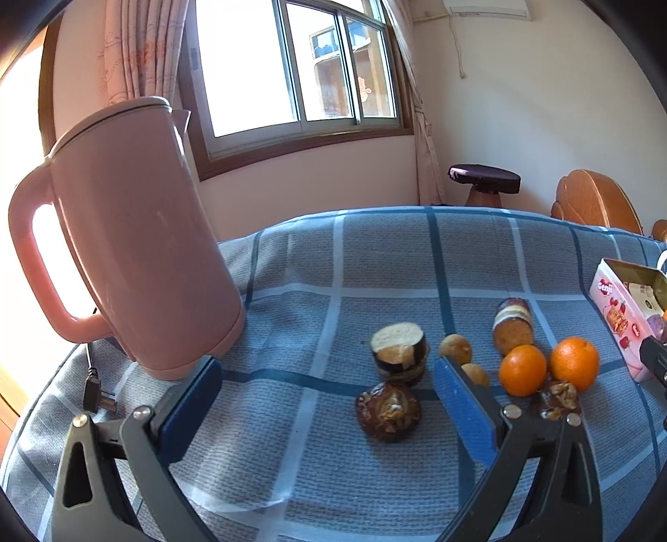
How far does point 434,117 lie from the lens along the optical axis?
1.870 m

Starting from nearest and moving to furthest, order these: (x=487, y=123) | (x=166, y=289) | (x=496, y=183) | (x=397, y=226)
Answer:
(x=166, y=289) → (x=397, y=226) → (x=496, y=183) → (x=487, y=123)

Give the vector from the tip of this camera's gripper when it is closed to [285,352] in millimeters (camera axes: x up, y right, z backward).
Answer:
(-19, -32, -65)

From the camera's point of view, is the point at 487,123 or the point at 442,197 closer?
the point at 487,123

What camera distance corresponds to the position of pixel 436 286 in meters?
0.232

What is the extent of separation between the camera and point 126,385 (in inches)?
7.34

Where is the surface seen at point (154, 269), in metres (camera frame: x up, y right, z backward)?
(0.012, -0.129, -0.161)

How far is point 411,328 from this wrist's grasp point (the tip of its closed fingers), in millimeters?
64

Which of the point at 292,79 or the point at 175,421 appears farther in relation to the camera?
the point at 292,79

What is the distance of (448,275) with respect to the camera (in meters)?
0.236

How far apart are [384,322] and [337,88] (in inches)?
65.78

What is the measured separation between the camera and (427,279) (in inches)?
9.39

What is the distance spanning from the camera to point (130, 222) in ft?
0.448

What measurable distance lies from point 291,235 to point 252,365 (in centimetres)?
15.4

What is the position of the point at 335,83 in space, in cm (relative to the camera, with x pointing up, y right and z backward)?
(128.9, 6.3, -125.0)

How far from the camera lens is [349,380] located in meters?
0.175

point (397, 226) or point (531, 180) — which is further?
point (531, 180)

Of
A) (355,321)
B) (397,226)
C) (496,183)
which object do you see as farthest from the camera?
(496,183)

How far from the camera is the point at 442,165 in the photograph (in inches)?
82.70

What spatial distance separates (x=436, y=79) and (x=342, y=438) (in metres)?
2.688

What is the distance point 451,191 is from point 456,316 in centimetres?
242.5

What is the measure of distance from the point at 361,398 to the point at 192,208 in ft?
0.642

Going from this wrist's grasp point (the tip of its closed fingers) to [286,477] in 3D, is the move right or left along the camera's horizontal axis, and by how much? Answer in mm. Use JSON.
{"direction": "left", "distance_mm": 22}

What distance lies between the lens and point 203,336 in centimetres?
19.9

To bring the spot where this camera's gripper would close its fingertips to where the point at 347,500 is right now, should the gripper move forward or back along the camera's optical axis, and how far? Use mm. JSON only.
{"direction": "back", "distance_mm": 27}

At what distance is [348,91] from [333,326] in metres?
1.737

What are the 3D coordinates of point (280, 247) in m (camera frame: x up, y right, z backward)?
(0.044, -0.052, -0.288)
